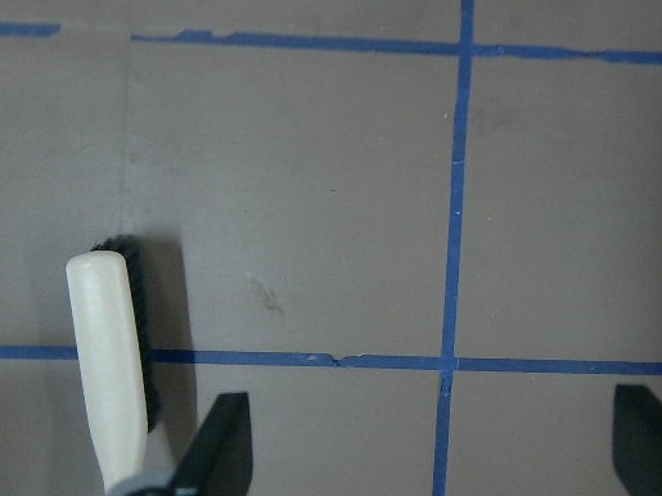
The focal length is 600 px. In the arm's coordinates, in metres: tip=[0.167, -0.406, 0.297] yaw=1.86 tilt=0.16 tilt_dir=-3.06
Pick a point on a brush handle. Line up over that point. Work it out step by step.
Brush handle: at (95, 274)
Going straight down, the gripper lands at: (388, 279)
Offset right in the image ≈ -0.194 m
Offset up in the image ≈ 0.014 m
Image right, in the arm's axes = (cos(yaw), sin(yaw)) = (cos(1.86), sin(1.86)) = (-0.285, 0.958)
Image up, in the arm's axes = (-sin(yaw), cos(yaw)) = (-0.958, -0.285)
Move = offset right · image right + offset up · image up = -0.194 · (-0.285, 0.958) + 0.014 · (-0.958, -0.285) = (0.042, -0.190) m
Target = tip + move = (0.167, -0.406) + (0.042, -0.190) = (0.209, -0.596) m
Length of the move = √(0.042² + (-0.190)²) = 0.195 m
Already lined up (within 0.02 m)? 0.195 ≥ 0.02, so no
